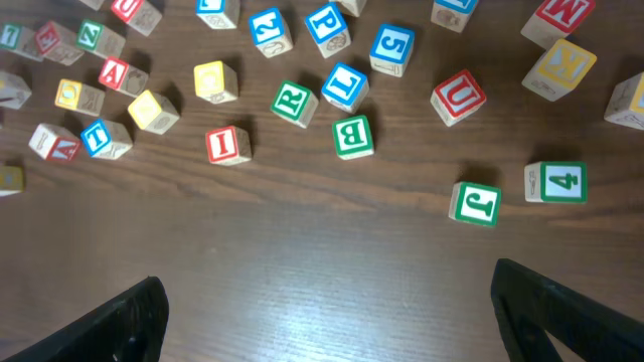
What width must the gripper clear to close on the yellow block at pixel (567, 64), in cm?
3.0 cm, roughly.

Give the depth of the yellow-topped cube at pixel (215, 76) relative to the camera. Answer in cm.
Maybe 30.7 cm.

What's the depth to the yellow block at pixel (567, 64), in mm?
241 mm, roughly.

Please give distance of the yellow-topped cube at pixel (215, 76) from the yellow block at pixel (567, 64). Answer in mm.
roughly 290 mm

